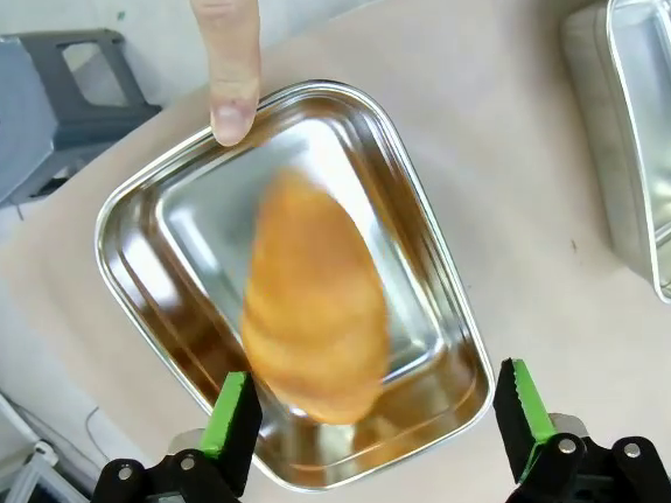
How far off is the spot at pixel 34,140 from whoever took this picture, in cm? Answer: Close to 57.4 centimeters.
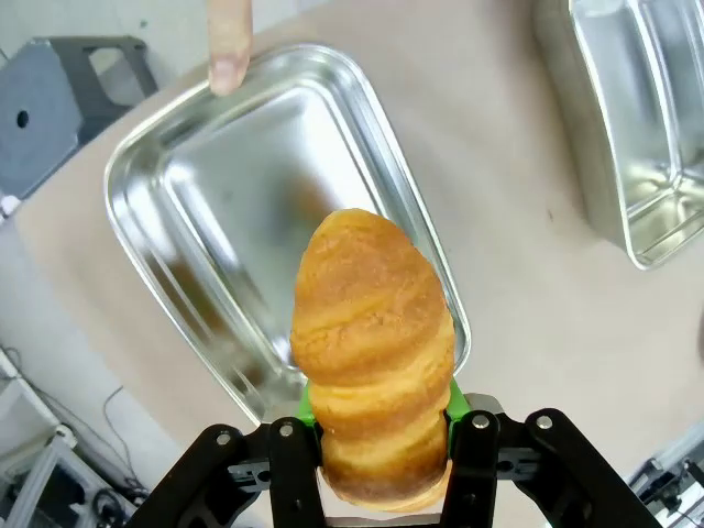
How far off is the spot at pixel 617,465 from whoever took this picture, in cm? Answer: Close to 38.2 centimeters.
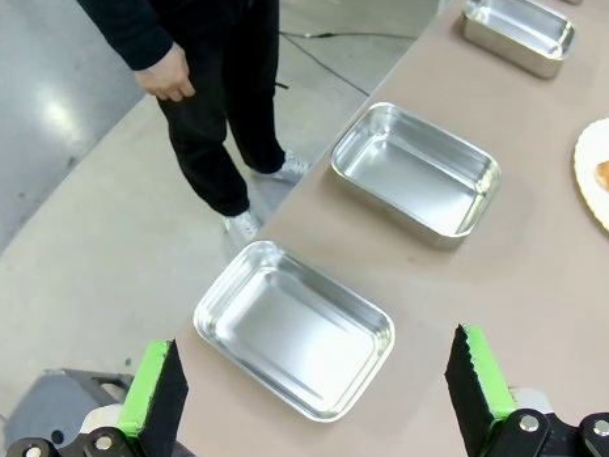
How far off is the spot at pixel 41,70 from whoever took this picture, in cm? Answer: Close to 200.9 centimeters.
